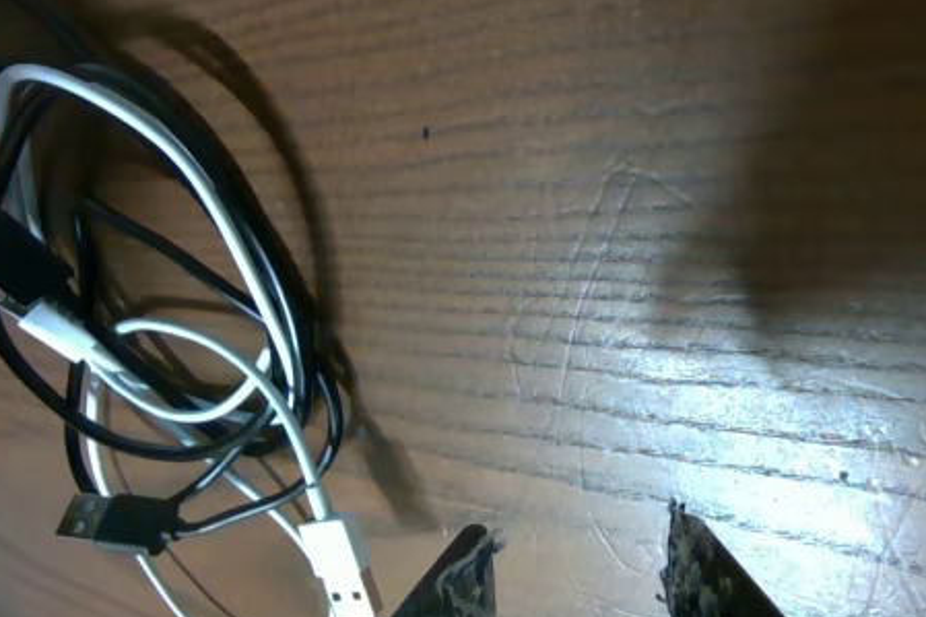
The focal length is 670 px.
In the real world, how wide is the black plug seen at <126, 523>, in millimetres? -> 14 mm
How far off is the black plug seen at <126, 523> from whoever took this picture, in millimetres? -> 175 mm
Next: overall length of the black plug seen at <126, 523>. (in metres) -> 0.03 m
